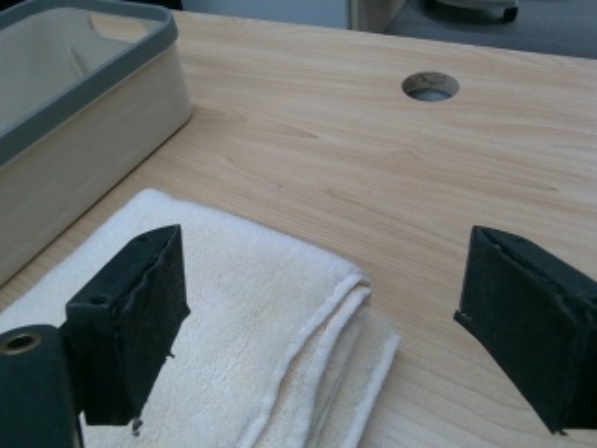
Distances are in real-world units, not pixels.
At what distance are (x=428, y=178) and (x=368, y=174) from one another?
42 mm

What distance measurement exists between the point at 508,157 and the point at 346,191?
0.120 m

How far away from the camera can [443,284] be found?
0.233 meters

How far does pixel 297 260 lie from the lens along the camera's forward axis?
187 mm

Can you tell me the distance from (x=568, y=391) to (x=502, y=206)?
22.2 centimetres

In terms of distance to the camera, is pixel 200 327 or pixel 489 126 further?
pixel 489 126

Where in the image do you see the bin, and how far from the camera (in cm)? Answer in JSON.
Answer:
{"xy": [34, 122], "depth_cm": 23.8}

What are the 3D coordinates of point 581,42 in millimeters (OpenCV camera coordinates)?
(987, -636, 1430)

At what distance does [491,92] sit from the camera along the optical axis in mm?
348

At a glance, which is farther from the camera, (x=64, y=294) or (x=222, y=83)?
(x=222, y=83)

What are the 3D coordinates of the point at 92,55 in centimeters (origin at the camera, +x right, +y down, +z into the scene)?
(-21.1, -17.3, 40.8)

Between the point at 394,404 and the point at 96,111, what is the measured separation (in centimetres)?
25.9

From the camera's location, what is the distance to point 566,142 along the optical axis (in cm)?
29.8

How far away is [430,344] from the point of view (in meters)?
0.211

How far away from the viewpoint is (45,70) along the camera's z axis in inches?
15.98

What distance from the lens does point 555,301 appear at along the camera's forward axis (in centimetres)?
6.8

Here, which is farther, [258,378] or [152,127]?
[152,127]

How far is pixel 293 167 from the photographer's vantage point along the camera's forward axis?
313 millimetres
